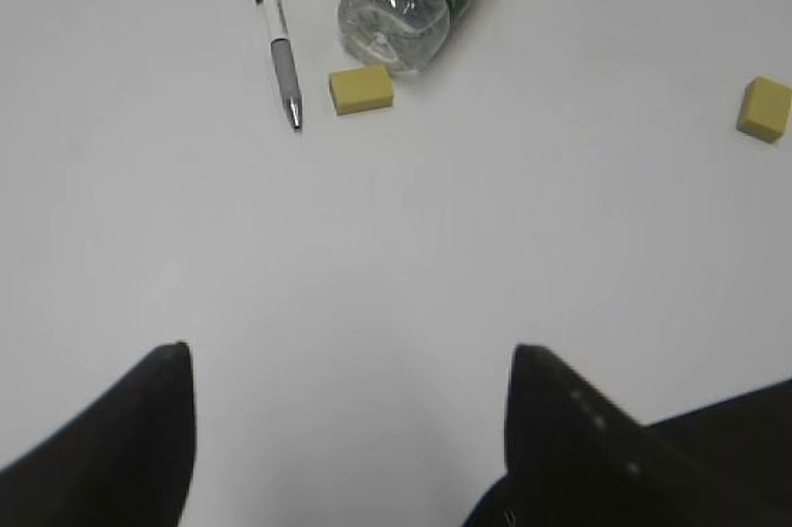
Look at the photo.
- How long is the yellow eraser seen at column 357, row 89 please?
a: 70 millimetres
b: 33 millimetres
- b
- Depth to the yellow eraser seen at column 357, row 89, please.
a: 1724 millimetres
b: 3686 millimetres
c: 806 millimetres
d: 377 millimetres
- d
